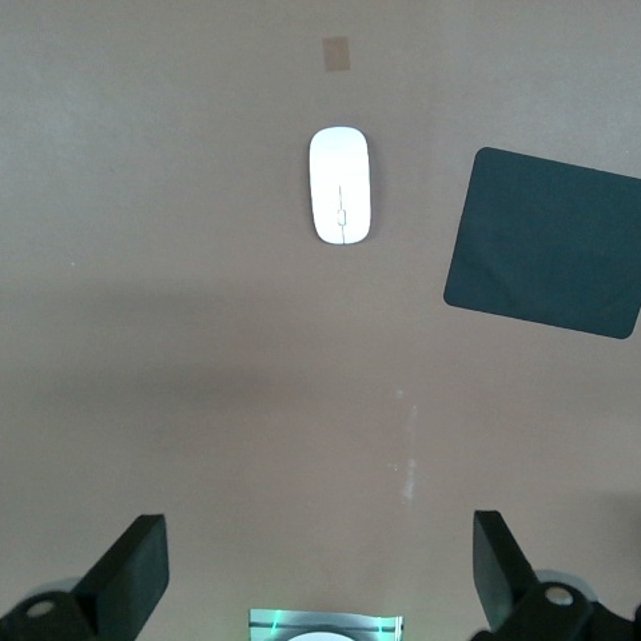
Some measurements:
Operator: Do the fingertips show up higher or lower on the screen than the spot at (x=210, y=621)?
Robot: Higher
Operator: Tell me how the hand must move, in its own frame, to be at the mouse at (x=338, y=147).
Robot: Left by 7 millimeters, then up by 206 millimeters, then forward by 358 millimeters
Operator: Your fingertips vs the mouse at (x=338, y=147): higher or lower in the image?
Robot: Lower
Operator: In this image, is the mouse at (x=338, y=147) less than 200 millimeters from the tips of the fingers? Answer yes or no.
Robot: No
